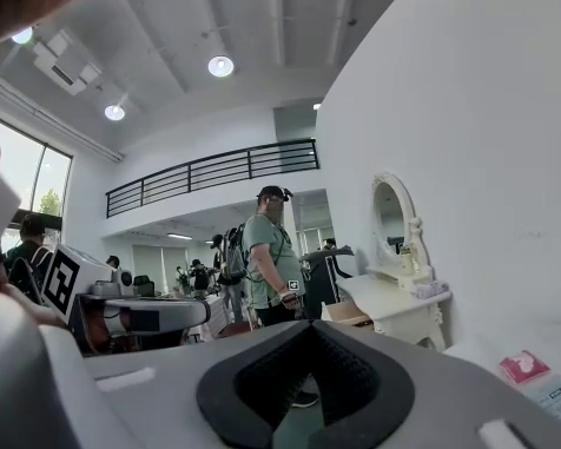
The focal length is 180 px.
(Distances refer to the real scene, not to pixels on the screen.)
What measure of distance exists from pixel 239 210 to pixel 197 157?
1742 mm

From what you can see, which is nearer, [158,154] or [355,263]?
[355,263]

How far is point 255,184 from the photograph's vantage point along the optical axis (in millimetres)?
3865

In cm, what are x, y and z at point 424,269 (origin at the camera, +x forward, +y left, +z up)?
(78.7, -81.5, -25.0)

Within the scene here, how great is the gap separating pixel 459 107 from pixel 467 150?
19.4cm

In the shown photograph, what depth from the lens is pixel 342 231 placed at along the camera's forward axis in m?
2.679

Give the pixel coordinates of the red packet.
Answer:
(519,367)

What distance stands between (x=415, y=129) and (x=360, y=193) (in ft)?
3.417

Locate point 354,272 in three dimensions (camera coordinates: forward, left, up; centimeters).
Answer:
(181.8, -81.2, -54.0)

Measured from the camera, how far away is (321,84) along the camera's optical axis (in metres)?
4.107

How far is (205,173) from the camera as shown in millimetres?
4208

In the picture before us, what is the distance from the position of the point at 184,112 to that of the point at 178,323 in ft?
20.109

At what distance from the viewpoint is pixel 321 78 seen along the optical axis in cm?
411.6

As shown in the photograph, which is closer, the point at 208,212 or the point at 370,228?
the point at 370,228

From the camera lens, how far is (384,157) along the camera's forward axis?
116.5cm

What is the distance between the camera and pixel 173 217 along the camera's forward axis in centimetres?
409.6

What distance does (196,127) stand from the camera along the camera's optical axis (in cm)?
445.7

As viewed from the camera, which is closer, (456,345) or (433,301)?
(456,345)
